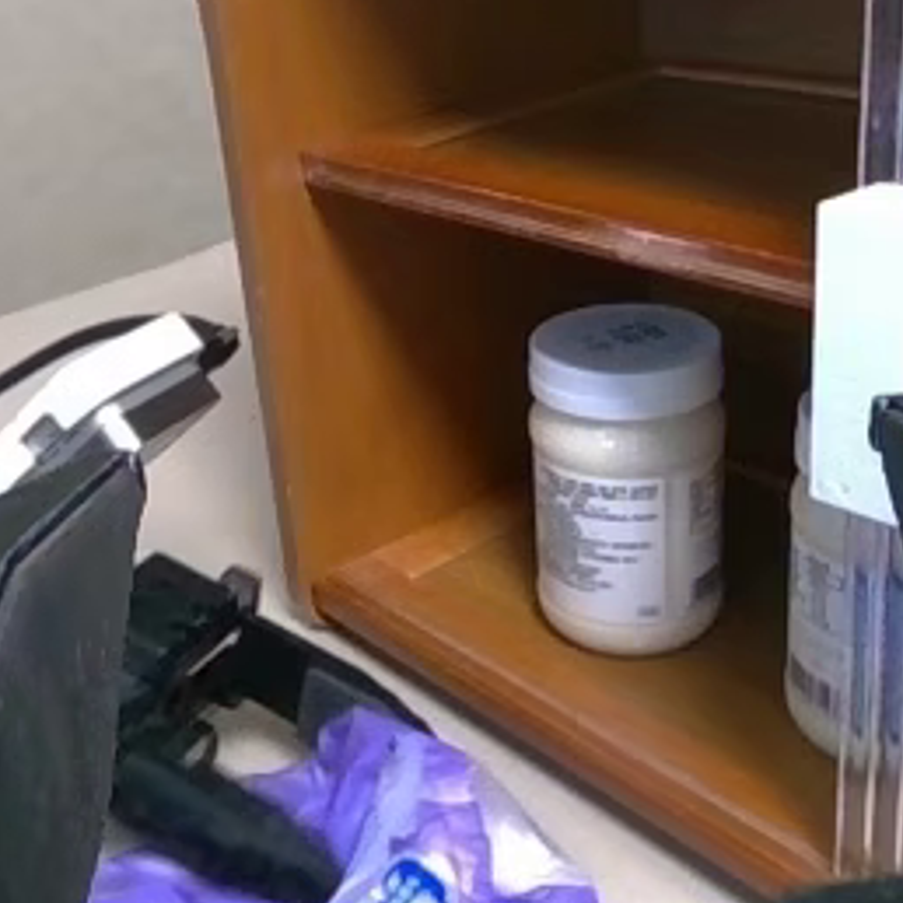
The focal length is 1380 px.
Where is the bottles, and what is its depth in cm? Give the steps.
Location: (624, 474)
Endpoints: (626, 302), (626, 652)
Span in the image = 652 - 302 = 350 px
True span ≈ 9.9 cm
Depth = focal length × true span / span in the image = 1380 × 9.9 / 350 = 39.0 cm
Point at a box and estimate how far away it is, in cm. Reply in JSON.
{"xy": [390, 838], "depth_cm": 30.0}
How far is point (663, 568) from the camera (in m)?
0.381
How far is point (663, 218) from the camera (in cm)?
31.8
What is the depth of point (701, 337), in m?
0.376
